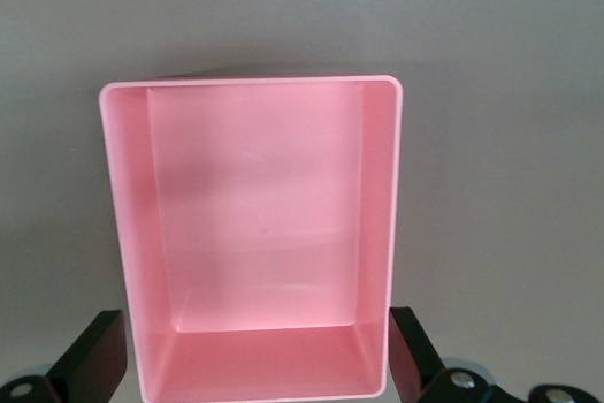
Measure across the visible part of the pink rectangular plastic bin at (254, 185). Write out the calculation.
Real span ≈ 24.2 cm
Edges: (120, 245), (393, 235)
Span in pixels = sqrt((393 - 120)^2 + (245 - 235)^2) = 273 px
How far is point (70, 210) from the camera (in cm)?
47.7
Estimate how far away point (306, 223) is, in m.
0.494
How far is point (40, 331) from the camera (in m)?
0.518
